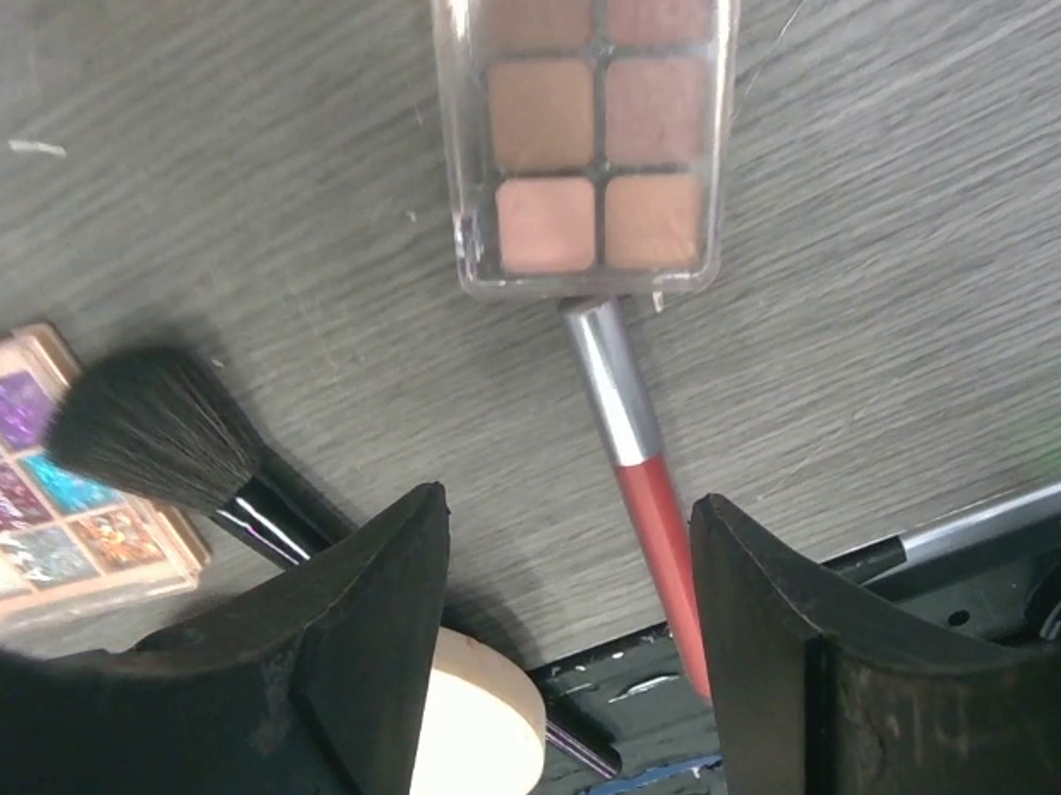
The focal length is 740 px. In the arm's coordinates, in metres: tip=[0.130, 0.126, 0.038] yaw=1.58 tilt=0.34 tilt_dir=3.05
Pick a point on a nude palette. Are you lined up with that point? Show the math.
Nude palette: at (583, 81)
Going straight down, the gripper lands at: (563, 422)
Error right in the image ~ 0.005 m
Error up in the image ~ 0.077 m
Image right, in the arm's axes = (cos(yaw), sin(yaw)) = (cos(1.58), sin(1.58)) = (-0.009, 1.000)
Image up, in the arm's axes = (-sin(yaw), cos(yaw)) = (-1.000, -0.009)
Move = error right * image right + error up * image up = 0.005 * (-0.009, 1.000) + 0.077 * (-1.000, -0.009) = (-0.077, 0.004) m
New position = tip + move = (0.130, 0.126) + (-0.077, 0.004) = (0.053, 0.130) m
Length of the move = sqrt((-0.077)**2 + 0.004**2) = 0.077 m
Lined up (within 0.02 m)? 0.077 >= 0.02, so no
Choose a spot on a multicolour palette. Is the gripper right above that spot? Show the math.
Multicolour palette: at (28, 547)
Going straight down, the gripper lands at: (563, 422)
Error right in the image ~ -0.131 m
Error up in the image ~ -0.026 m
Image right, in the arm's axes = (cos(yaw), sin(yaw)) = (cos(1.58), sin(1.58)) = (-0.009, 1.000)
Image up, in the arm's axes = (-sin(yaw), cos(yaw)) = (-1.000, -0.009)
Move = error right * image right + error up * image up = -0.131 * (-0.009, 1.000) + (-0.026) * (-1.000, -0.009) = (0.027, -0.131) m
New position = tip + move = (0.130, 0.126) + (0.027, -0.131) = (0.157, -0.005) m
Length of the move = sqrt(0.027**2 + (-0.131)**2) = 0.134 m
Lined up (within 0.02 m)? 0.134 >= 0.02, so no
